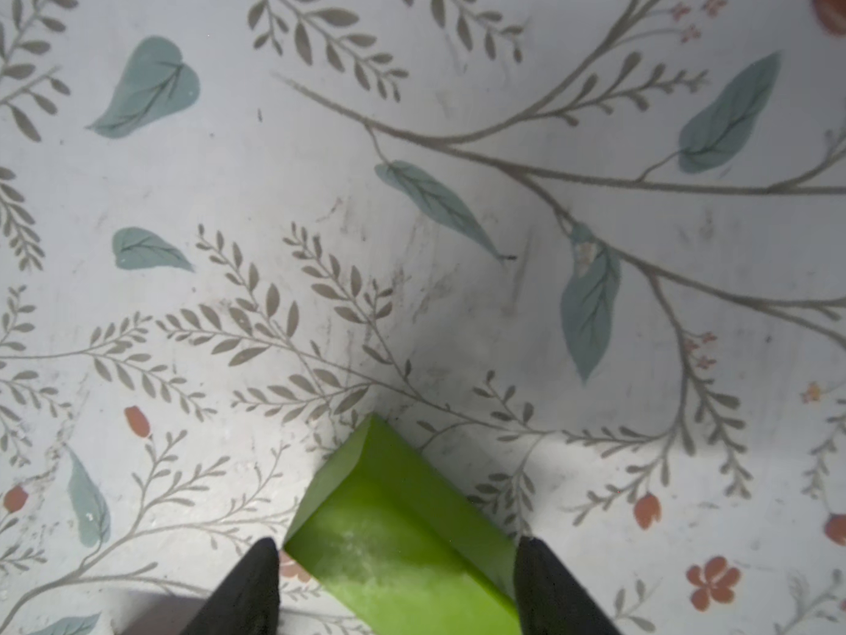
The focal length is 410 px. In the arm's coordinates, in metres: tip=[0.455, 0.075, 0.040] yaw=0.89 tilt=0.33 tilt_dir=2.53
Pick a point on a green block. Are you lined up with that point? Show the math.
Green block: at (406, 566)
Spot straight below the gripper: (404, 563)
Gap right in the image ≈ 0.000 m
Gap up in the image ≈ 0.001 m
Image right, in the arm's axes = (cos(yaw), sin(yaw)) = (cos(0.89), sin(0.89)) = (0.629, 0.777)
Image up, in the arm's axes = (-sin(yaw), cos(yaw)) = (-0.777, 0.629)
Move = gap right × image right + gap up × image up = 0.000 × (0.629, 0.777) + 0.001 × (-0.777, 0.629) = (-0.001, 0.001) m
Goal = tip + move = (0.455, 0.075) + (-0.001, 0.001) = (0.454, 0.076) m
Length of the move = √((-0.001)² + 0.001²) = 0.001 m
Lined up (within 0.02 m)? 0.001 < 0.02, so yes
